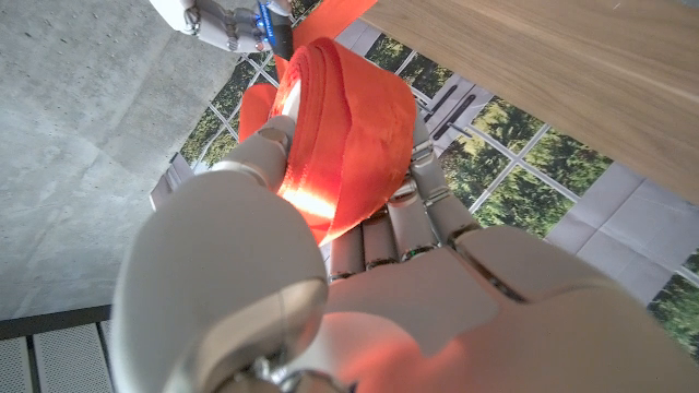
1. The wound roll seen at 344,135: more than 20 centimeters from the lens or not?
no
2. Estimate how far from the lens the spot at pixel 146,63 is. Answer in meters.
approximately 0.750 meters
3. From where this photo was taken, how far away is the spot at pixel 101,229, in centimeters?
approximately 95.3 centimeters
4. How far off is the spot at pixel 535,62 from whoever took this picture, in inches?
approximately 15.3 inches
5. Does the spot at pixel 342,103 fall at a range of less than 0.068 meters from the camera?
no
